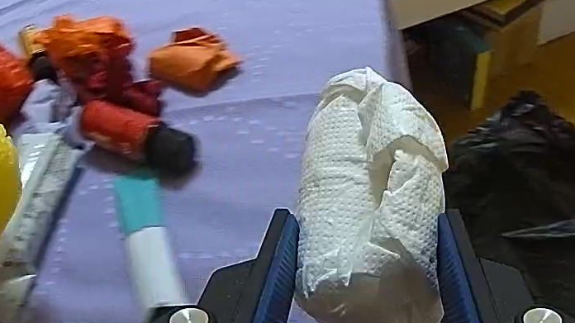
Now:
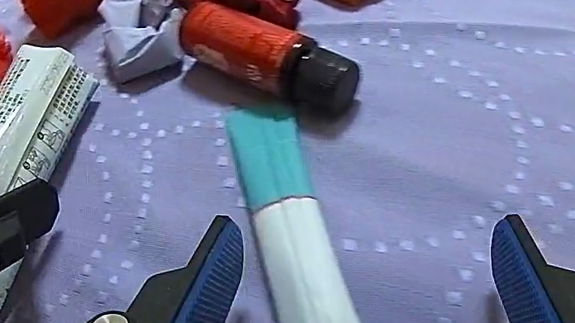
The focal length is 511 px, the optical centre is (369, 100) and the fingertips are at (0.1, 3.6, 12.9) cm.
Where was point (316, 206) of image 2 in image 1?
[164, 231]
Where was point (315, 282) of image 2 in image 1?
[158, 278]
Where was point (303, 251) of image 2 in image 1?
[153, 262]
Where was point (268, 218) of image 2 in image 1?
[132, 242]
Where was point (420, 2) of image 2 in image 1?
[251, 84]
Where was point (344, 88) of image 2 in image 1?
[185, 154]
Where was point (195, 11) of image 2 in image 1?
[89, 107]
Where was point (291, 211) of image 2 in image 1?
[146, 236]
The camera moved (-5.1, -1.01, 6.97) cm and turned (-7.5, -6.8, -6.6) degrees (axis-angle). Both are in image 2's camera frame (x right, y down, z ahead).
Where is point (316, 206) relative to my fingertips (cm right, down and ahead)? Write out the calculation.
In image 1: (164, 231)
Lens distortion: too large to triangulate
Depth by eye ≈ 14.0 cm
Right of the camera = (x − centre x) × depth / focal length = (316 − 369) × 14.0 / 511 = -1.5 cm
Down from the camera = (y − centre y) × depth / focal length = (206 − 100) × 14.0 / 511 = 2.9 cm
From the fingertips = (right, down, depth) − fingertips = (-1.5, 2.9, 14.0) − (0.1, 3.6, 12.9) = (-1.6, -0.7, 1.1) cm
Would closing now pinch that exact spot? maybe
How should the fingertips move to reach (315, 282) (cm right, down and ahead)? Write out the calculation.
In image 1: (158, 278)
Lens distortion: too large to triangulate
Depth by eye ≈ 11.9 cm
Right of the camera ≈ -1.3 cm
Down from the camera ≈ 4.5 cm
From the fingertips = (right, down, depth) − fingertips = (-1.3, 4.5, 11.9) − (0.1, 3.6, 12.9) = (-1.4, 0.9, -1.0) cm
Would closing now pinch that exact spot? yes
